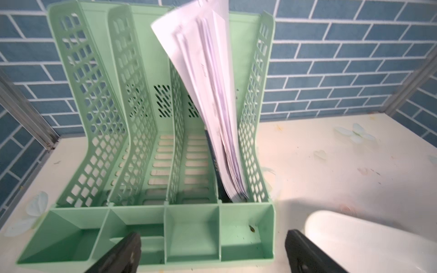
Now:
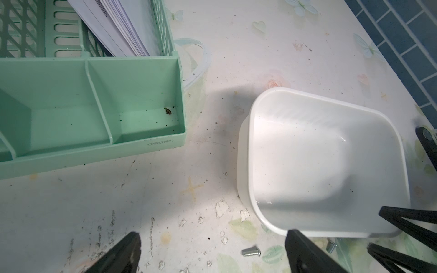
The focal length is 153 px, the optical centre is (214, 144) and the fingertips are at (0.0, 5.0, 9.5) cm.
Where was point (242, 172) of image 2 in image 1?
out of view
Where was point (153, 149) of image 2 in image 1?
[242, 265]
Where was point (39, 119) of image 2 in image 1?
[177, 232]
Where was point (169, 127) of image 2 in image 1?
[253, 244]
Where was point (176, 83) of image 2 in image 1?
[266, 215]
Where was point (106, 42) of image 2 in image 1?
[226, 188]
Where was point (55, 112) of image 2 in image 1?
[185, 227]
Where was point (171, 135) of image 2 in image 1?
[263, 260]
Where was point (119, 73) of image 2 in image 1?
[233, 210]
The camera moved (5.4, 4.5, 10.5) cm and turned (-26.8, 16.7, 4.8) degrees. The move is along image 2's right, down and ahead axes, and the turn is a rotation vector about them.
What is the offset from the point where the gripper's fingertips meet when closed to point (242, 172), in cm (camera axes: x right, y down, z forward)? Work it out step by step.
In image 1: out of view, so can't triangulate
Depth by eye ≈ 19.7 cm
Right of the camera ≈ 3.6 cm
Down from the camera ≈ 3.4 cm
Offset = (right, down, depth) − fingertips = (3.6, 3.4, 19.7) − (0.0, 5.0, 9.5) = (3.6, -1.6, 10.2) cm
Between the fingers? no
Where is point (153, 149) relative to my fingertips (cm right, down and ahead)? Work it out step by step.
In image 1: (242, 265)
Lens distortion: small
Without the rotation = (242, 265) rotated by (26.8, -16.7, -4.8) degrees = (201, 174)
Parallax in x = 201 − 153 = 48 px
Pixels from centre = 201 − 214 = -13 px
Depth = (focal length × move right − pixels from centre × move ahead) / parallax = (153 × 5.4 − (-13) × 10.5) / 48 = (826.2 − (-136.5)) / 48 = 962.7 / 48 = 20.1 cm
Right of the camera = (x − centre x) × depth / focal length = (153 − 214) × 20.1 / 153 = -8.0 cm
Down from the camera = (y − centre y) × depth / focal length = (149 − 144) × 20.1 / 153 = 0.7 cm
Offset = (right, down, depth) − fingertips = (-8.0, 0.7, 20.1) − (0.0, 5.0, 9.5) = (-8.0, -4.3, 10.6) cm
Between the fingers? no
